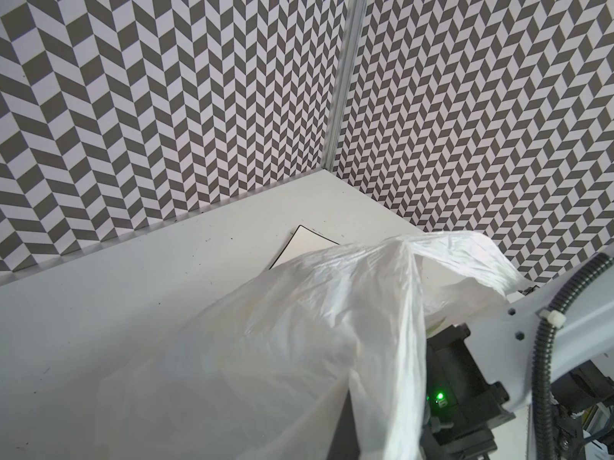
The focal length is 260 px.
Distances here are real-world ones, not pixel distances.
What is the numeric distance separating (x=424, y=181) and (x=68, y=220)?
29.14 inches

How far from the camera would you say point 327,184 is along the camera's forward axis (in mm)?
769

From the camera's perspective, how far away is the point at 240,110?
586 mm

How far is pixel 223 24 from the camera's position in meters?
0.49

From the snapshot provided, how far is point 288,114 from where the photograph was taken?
68.5 cm

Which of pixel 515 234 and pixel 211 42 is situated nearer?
pixel 211 42

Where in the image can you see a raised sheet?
(278, 339)

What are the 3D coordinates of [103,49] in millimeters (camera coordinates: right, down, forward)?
(-254, -215, 402)

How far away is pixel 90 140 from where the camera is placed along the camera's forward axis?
43.4 cm

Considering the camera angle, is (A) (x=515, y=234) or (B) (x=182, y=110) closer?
(B) (x=182, y=110)

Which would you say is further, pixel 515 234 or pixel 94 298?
pixel 515 234

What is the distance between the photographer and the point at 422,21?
59.1 cm

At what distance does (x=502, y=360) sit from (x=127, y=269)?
1.668 ft

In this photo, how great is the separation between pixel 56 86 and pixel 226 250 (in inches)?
11.18

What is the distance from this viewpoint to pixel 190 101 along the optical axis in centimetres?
50.6

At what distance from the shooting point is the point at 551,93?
0.48 metres

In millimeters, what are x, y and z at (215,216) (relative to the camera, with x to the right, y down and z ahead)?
(-184, -23, 590)

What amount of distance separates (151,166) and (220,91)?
0.589 feet
